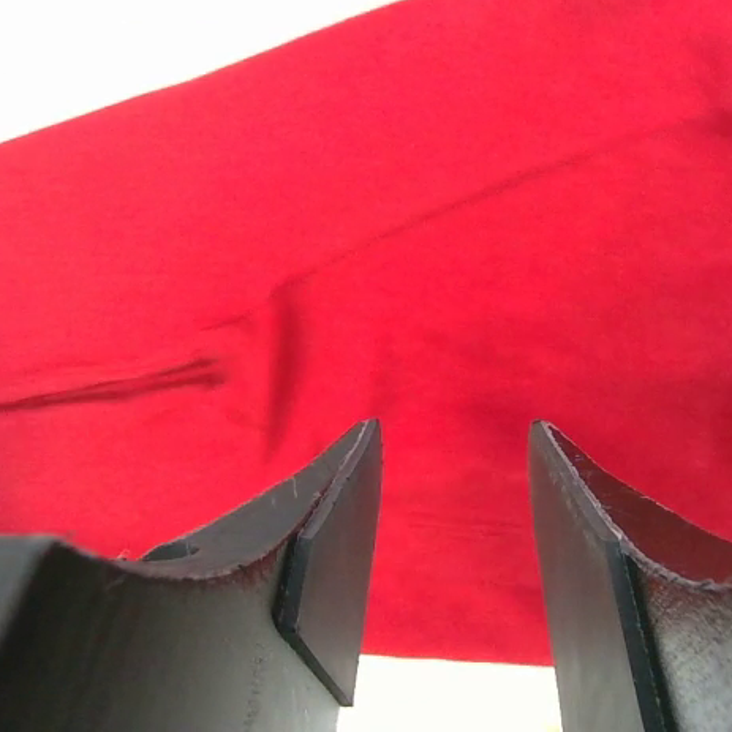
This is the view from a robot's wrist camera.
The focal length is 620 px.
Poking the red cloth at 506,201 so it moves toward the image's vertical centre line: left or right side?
right
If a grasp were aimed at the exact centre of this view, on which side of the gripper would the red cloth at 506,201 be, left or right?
right
